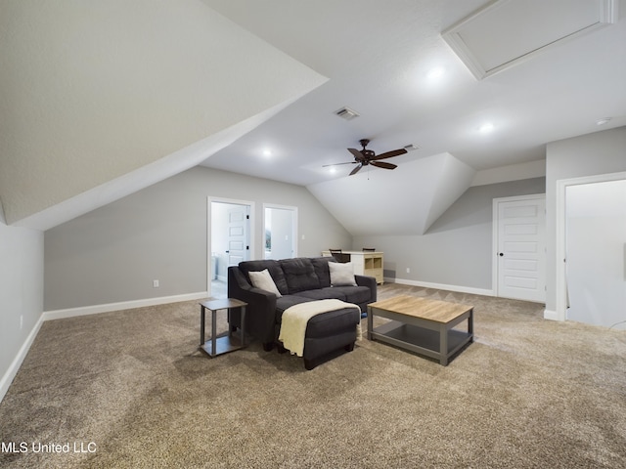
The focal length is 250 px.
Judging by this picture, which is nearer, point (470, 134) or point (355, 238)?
point (470, 134)

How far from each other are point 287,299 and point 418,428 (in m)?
1.81

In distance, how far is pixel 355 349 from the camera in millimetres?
2689

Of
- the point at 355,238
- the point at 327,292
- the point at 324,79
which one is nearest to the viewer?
the point at 324,79

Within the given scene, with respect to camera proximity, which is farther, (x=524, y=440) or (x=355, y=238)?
(x=355, y=238)

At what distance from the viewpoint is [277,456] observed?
134 centimetres

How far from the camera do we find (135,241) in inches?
167

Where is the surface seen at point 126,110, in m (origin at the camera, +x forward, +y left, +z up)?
(1.63, 1.20, 0.80)

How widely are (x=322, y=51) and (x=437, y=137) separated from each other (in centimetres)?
242

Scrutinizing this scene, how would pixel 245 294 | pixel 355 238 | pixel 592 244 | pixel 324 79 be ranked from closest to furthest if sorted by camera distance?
pixel 324 79
pixel 245 294
pixel 592 244
pixel 355 238

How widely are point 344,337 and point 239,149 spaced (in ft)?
10.4

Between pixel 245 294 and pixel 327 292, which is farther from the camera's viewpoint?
pixel 327 292

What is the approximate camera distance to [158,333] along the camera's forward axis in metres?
3.07

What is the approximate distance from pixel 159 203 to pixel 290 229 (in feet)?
10.4

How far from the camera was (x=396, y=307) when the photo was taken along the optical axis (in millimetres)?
2891

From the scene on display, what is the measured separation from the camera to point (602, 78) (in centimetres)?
232

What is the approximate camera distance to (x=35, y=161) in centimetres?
159

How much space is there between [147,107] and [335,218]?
600 centimetres

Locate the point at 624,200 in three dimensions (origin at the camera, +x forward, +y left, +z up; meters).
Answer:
(4.15, -5.09, 0.55)

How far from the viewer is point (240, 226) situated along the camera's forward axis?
5887mm

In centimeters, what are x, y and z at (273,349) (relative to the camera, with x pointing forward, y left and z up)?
(269, 42, -122)

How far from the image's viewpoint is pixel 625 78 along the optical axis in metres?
2.32

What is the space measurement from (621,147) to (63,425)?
20.4ft
